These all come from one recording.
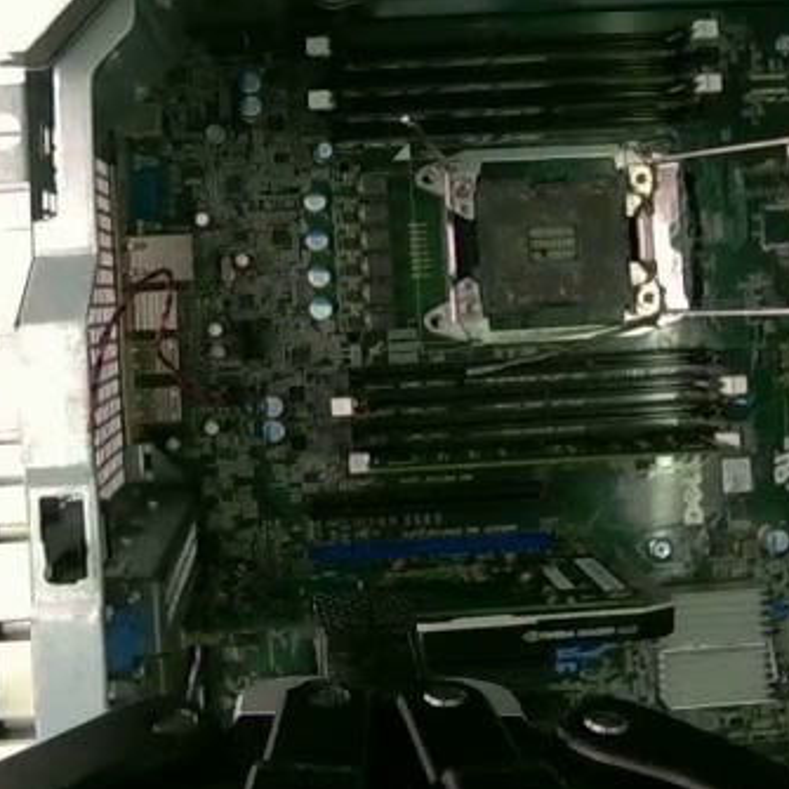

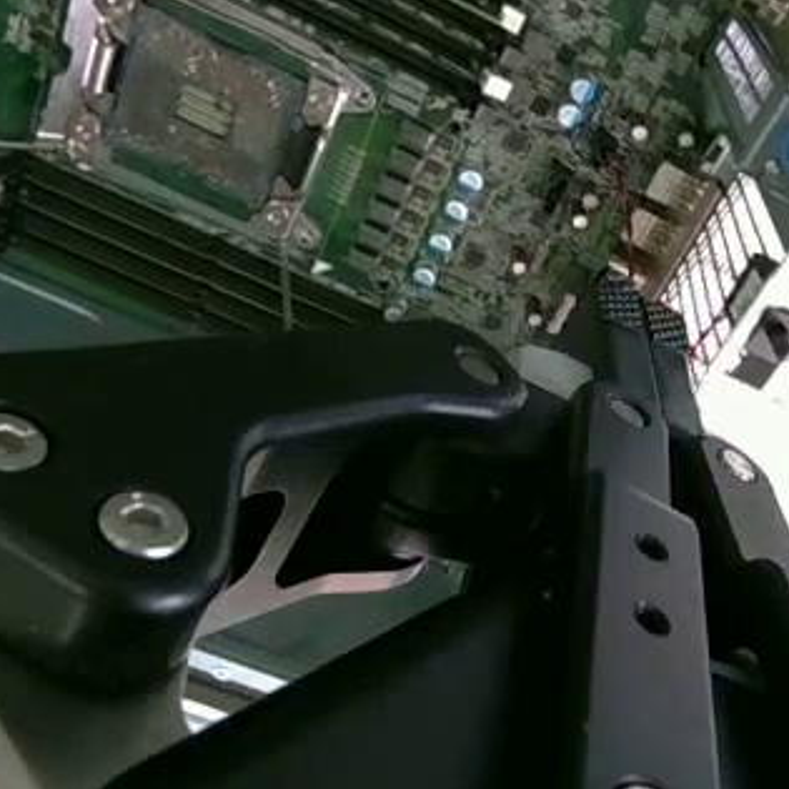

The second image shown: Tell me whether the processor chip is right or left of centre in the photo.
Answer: left
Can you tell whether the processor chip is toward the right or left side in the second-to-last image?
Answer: right
